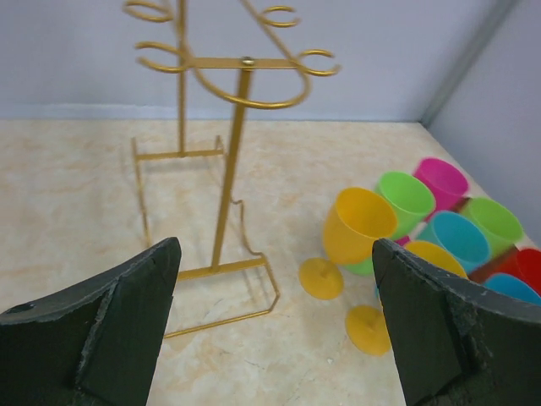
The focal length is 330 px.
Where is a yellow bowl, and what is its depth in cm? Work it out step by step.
Location: (361, 217)
Endpoints: (326, 253), (382, 197)
Span in the image = √((382 - 326)² + (253 - 197)²) = 79 px
Physical span ≈ 10.3 cm
Depth = focal length × physical span / span in the image = 330 × 10.3 / 79 = 43.0 cm
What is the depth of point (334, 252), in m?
0.425
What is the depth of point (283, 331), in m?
0.452
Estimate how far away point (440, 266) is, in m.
0.403
